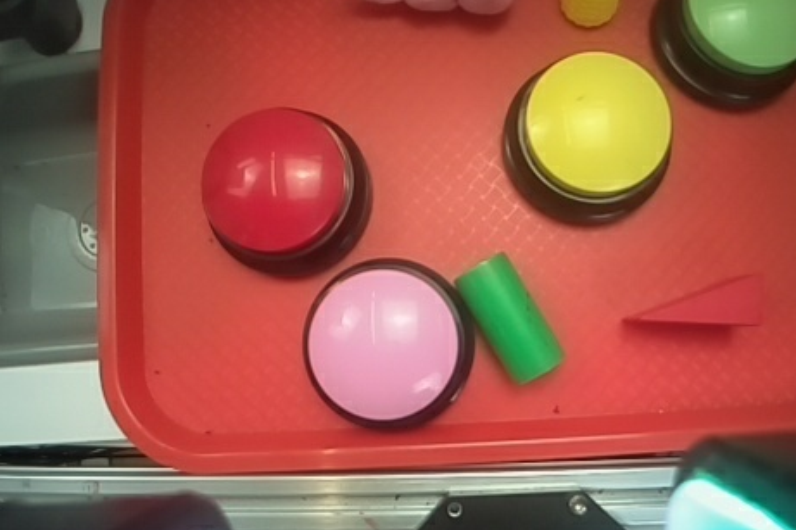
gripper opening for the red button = 7 cm
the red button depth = 27 cm
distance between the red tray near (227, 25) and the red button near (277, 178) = 12 cm
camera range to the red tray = 31 cm
